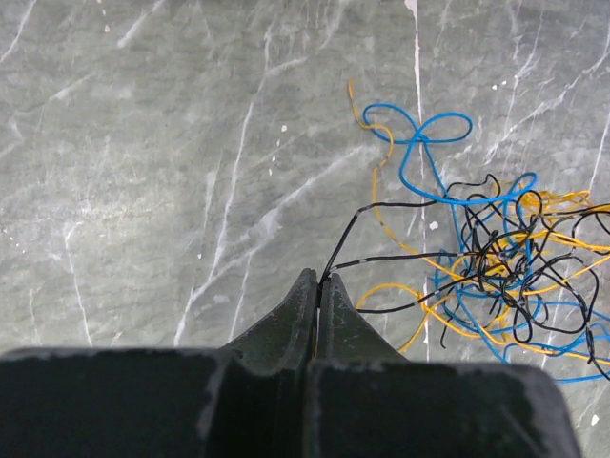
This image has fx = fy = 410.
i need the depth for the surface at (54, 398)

about 1.3 in

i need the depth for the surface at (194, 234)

about 10.0 in

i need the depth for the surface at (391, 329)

about 11.4 in

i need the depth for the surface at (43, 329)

about 9.2 in

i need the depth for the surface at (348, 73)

about 10.9 in

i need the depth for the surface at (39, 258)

about 9.1 in

